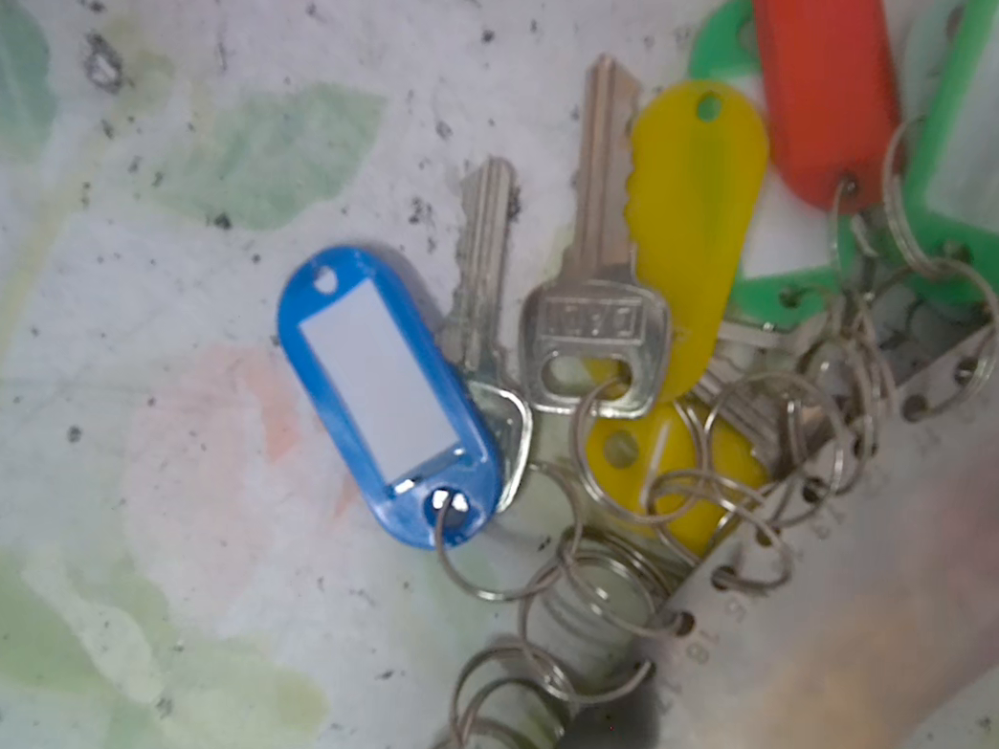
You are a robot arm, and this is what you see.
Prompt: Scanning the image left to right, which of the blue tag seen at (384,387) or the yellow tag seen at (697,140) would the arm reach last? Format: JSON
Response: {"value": "the yellow tag"}

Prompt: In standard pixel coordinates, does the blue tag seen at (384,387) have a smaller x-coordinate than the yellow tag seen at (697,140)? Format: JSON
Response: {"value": "yes"}

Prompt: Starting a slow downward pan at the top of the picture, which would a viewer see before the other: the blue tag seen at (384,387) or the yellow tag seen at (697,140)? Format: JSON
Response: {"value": "the yellow tag"}

